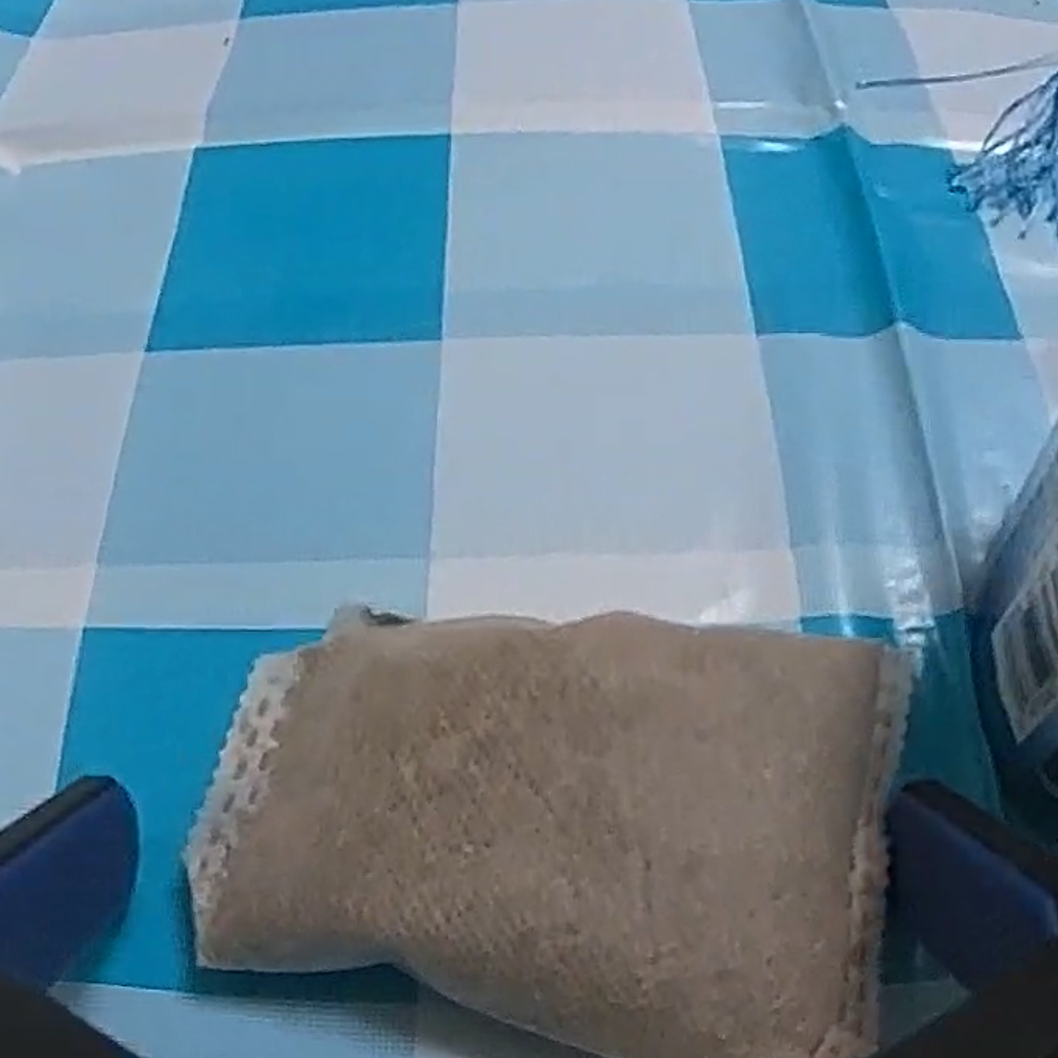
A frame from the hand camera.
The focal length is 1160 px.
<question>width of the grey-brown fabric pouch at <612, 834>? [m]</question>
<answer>roughly 0.051 m</answer>
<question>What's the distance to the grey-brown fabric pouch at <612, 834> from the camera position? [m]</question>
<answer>roughly 0.134 m</answer>
